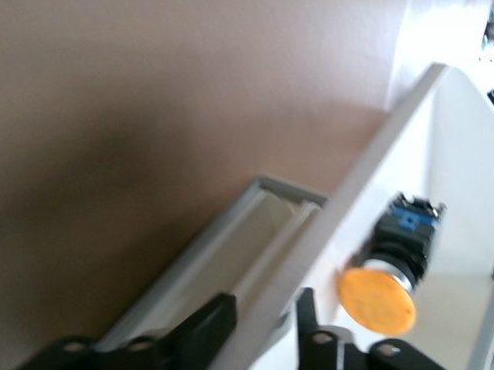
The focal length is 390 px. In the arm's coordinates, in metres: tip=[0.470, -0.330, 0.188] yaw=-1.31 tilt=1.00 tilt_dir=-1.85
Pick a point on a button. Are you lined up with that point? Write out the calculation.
Button: at (388, 267)
Spot straight below the gripper: (45, 170)
Error right in the image ≈ 0.072 m
Error up in the image ≈ -0.018 m
Image right, in the arm's axes = (cos(yaw), sin(yaw)) = (cos(-1.31), sin(-1.31)) = (0.258, -0.966)
Image up, in the arm's axes = (-sin(yaw), cos(yaw)) = (0.966, 0.258)
Move = error right × image right + error up × image up = 0.072 × (0.258, -0.966) + (-0.018) × (0.966, 0.258) = (0.001, -0.074) m
Goal = tip + move = (0.470, -0.330) + (0.001, -0.074) = (0.471, -0.404) m
Distance to move = √(0.001² + (-0.074)²) = 0.074 m
Lined up (within 0.02 m)? 0.074 ≥ 0.02, so no
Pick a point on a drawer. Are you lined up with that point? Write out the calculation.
Drawer: at (453, 149)
Spot straight below the gripper: (45, 170)
Error right in the image ≈ 0.198 m
Error up in the image ≈ -0.004 m
Image right, in the arm's axes = (cos(yaw), sin(yaw)) = (cos(-1.31), sin(-1.31)) = (0.258, -0.966)
Image up, in the arm's axes = (-sin(yaw), cos(yaw)) = (0.966, 0.258)
Move = error right × image right + error up × image up = 0.198 × (0.258, -0.966) + (-0.004) × (0.966, 0.258) = (0.047, -0.192) m
Goal = tip + move = (0.470, -0.330) + (0.047, -0.192) = (0.517, -0.522) m
Distance to move = √(0.047² + (-0.192)²) = 0.198 m
Lined up (within 0.02 m)? 0.198 ≥ 0.02, so no
